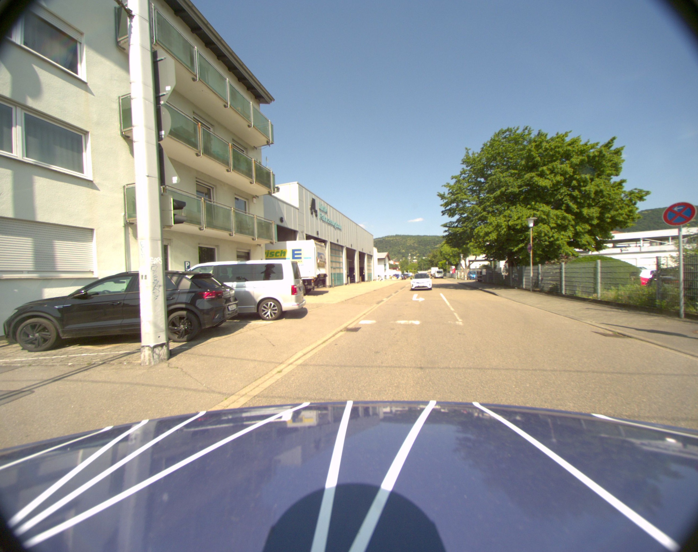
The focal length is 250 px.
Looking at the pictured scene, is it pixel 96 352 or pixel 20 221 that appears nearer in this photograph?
pixel 96 352

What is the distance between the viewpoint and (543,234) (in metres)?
14.8

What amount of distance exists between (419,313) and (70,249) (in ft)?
36.5

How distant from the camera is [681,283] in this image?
21.7ft

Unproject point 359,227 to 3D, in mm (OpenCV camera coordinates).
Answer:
(1415, -7642, 36692)

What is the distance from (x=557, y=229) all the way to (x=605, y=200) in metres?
3.55

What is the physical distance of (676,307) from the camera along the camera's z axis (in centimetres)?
764

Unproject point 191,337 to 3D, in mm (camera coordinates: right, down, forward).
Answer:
(-3325, 1220, 5120)

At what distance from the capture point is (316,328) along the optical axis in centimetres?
739

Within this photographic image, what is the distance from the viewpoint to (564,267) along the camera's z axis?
11.8 meters

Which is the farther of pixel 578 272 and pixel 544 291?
pixel 544 291

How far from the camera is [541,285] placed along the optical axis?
14301 millimetres

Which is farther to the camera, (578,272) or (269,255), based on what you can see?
(269,255)

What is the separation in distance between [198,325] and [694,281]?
12223 mm

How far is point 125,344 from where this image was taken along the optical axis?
578 centimetres

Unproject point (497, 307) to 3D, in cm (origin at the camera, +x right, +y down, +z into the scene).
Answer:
(666, 131, 1111)

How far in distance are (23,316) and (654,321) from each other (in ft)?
48.6

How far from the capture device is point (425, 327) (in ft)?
24.6

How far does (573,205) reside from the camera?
50.5ft

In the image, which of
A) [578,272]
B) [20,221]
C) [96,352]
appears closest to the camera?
[96,352]

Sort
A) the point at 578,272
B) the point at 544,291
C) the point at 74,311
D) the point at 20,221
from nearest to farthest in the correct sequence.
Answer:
the point at 74,311 < the point at 20,221 < the point at 578,272 < the point at 544,291

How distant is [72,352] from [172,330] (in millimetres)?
2446

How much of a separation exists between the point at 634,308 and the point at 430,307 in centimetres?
664
